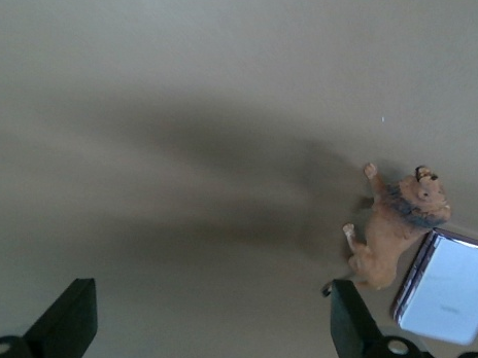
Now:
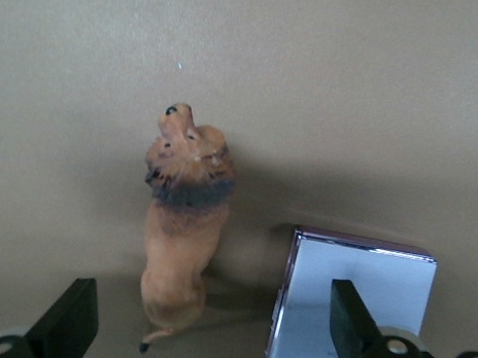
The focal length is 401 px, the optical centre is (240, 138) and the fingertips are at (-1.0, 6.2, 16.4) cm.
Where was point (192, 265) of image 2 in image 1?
[400, 253]
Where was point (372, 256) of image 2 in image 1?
out of view
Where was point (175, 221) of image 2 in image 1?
[407, 232]
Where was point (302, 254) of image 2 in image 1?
[439, 247]
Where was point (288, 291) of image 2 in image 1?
[426, 267]
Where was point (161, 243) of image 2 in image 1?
[390, 241]
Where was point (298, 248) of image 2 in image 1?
[436, 242]
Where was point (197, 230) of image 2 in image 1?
[415, 237]
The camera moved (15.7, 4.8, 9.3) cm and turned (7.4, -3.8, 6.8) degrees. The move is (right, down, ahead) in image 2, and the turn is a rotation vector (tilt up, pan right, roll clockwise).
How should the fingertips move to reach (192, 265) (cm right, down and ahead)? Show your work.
Same point in image 1: (400, 253)
Lens distortion: small
Corrected for the turn = (400, 253) rotated by (-7.4, 3.8, -6.8) degrees = (457, 293)
Disparity in x = 457 - 192 = 265 px
Pixels from centre = 457 - 240 = 217 px
Depth = (focal length × move right - pixels from centre × move ahead) / disparity = (401 × 15.7 - 217 × 9.3) / 265 = (6295.7 - 2018.1) / 265 = 4277.6 / 265 = 16.1 cm
Right of the camera = (x - centre x) × depth / focal length = (192 - 240) × 16.1 / 401 = -1.9 cm
Down from the camera = (y - centre y) × depth / focal length = (265 - 138) × 16.1 / 401 = 5.1 cm
From the fingertips = (right, down, depth) - fingertips = (-1.9, 5.1, 16.1) - (-1.0, 6.2, 16.4) = (-0.9, -1.1, -0.3) cm
If I closed now, would that point be between the fingertips? maybe
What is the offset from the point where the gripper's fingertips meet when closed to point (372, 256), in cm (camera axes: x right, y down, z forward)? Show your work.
Same point in image 1: out of view, so can't triangulate
Estimated depth ≈ 19.6 cm
Right of the camera = (x - centre x) × depth / focal length = (372 - 240) × 19.6 / 401 = 6.5 cm
Down from the camera = (y - centre y) × depth / focal length = (256 - 138) × 19.6 / 401 = 5.8 cm
From the fingertips = (right, down, depth) - fingertips = (6.5, 5.8, 19.6) - (-1.0, 6.2, 16.4) = (7.5, -0.4, 3.2) cm
If I closed now, would that point be between the fingertips? no
